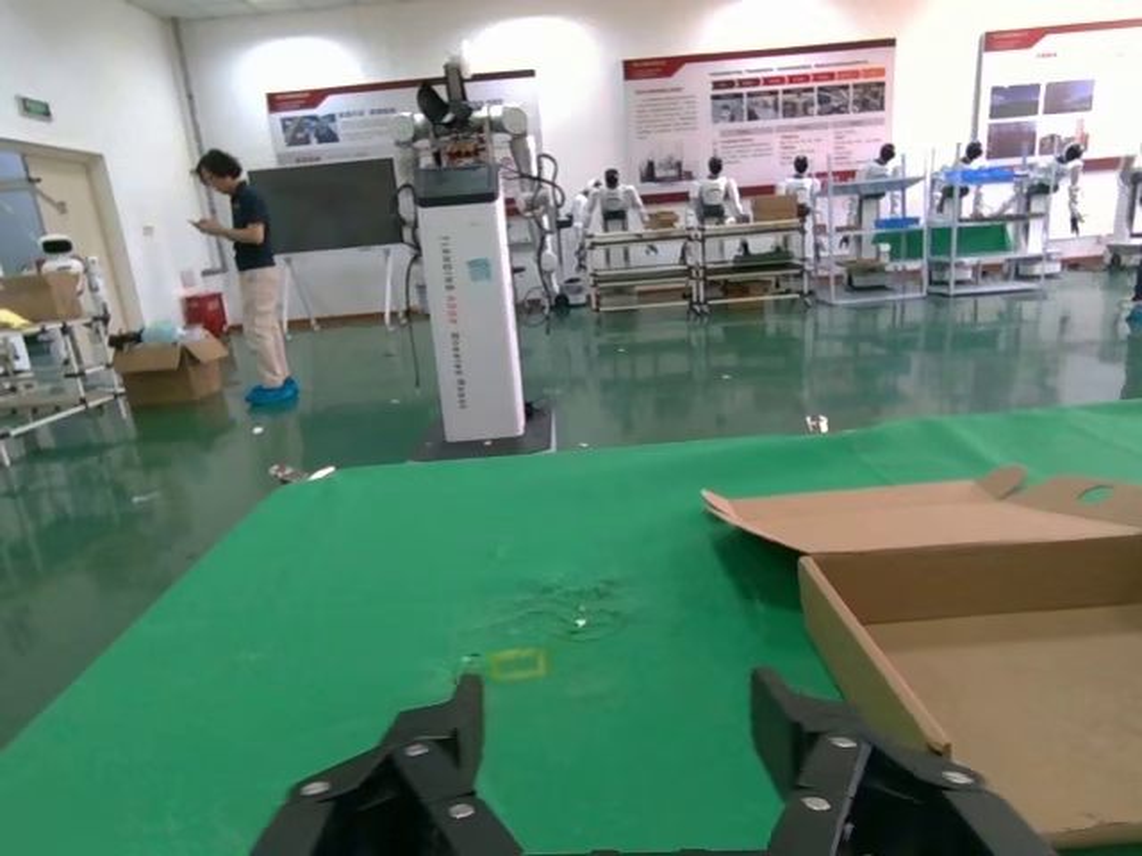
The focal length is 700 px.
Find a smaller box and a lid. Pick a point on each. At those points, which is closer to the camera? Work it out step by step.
Smaller box: pixel (38, 295), depth ≈ 440.4 cm
Lid: pixel (989, 509), depth ≈ 65.7 cm
Depths: 65.7 < 440.4
Closer to the camera: lid
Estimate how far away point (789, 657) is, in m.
0.483
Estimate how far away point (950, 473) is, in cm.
78.3
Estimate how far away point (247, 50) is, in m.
6.423
